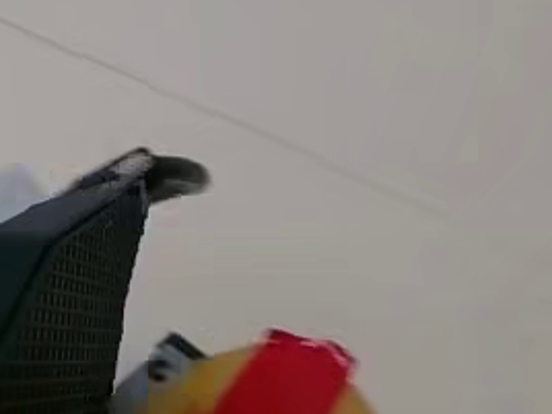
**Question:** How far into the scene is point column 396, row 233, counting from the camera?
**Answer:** It's roughly 39.1 centimetres from the lens.

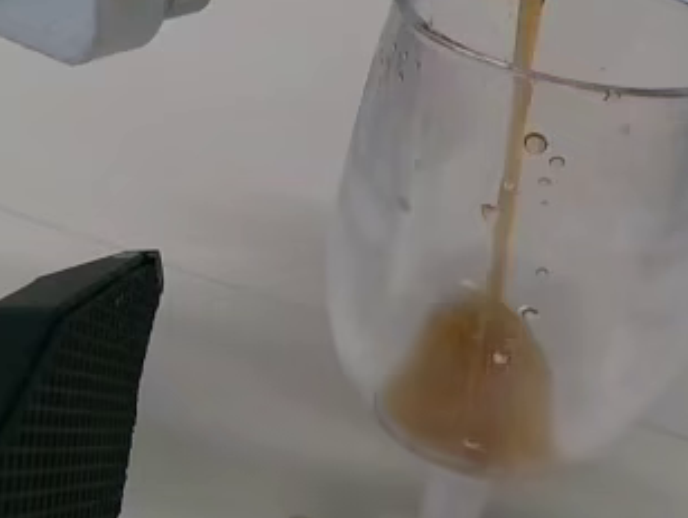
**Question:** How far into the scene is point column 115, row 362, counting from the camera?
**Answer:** It's roughly 8.9 centimetres from the lens.

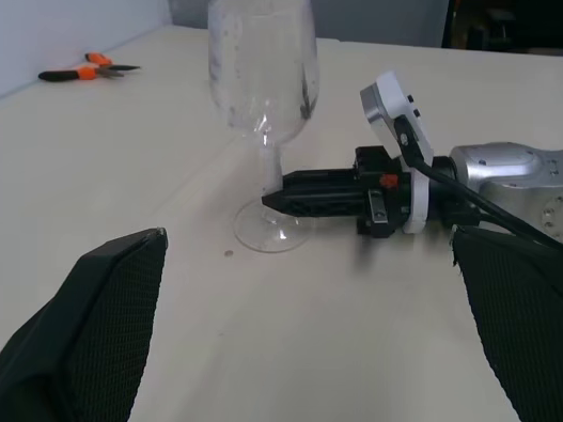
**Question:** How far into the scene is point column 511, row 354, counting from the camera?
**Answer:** It's roughly 8.2 centimetres from the lens.

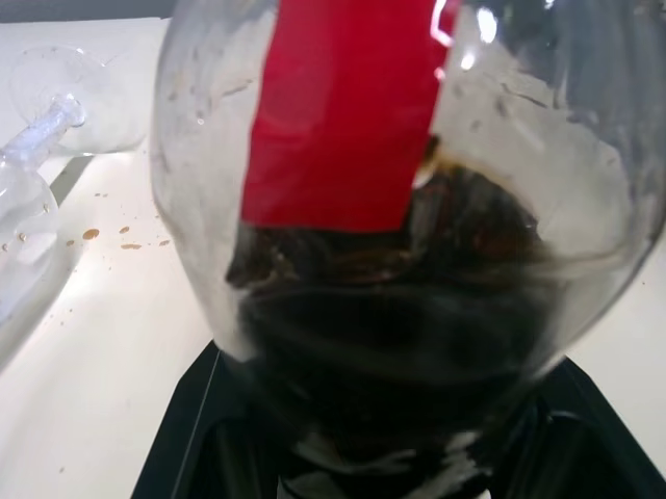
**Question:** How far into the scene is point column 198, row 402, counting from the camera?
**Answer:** It's roughly 6.6 centimetres from the lens.

